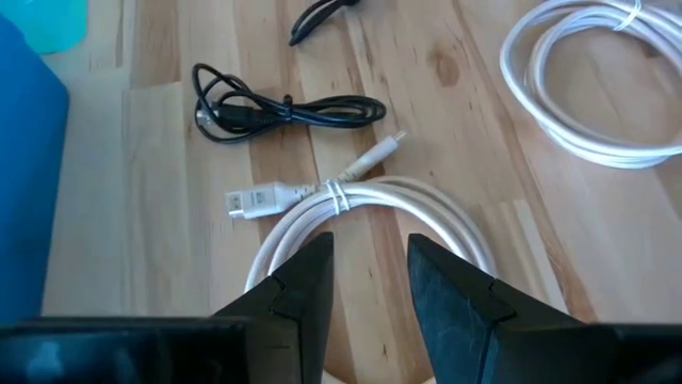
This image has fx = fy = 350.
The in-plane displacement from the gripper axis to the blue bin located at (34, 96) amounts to 8.1in to the left and 1.6in up.
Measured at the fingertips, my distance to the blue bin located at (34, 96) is 9.7in.
